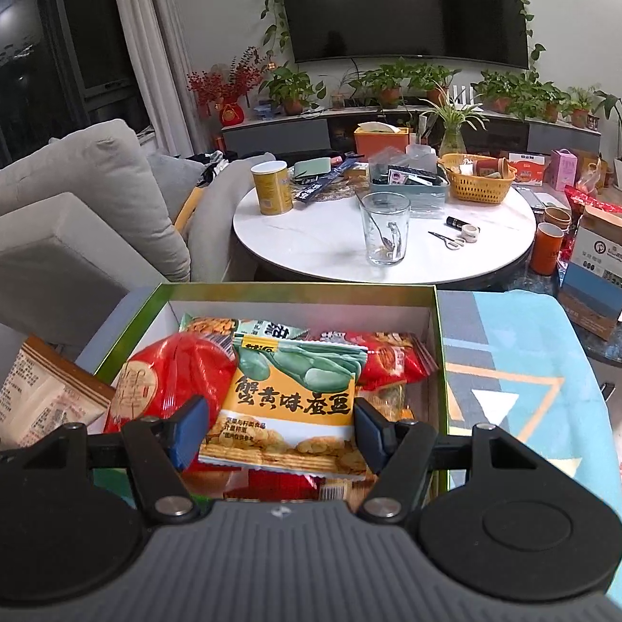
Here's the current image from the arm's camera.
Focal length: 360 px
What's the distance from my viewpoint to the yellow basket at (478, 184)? 27.2 inches
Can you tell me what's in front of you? My gripper is at a yellow and green snack packet above an open box of other packaged snacks, with a grey sofa, a cluttered round white table, potted plants and a wall-mounted TV behind it.
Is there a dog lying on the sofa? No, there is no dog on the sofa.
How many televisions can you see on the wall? Just one.
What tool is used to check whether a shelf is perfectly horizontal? A spirit level.
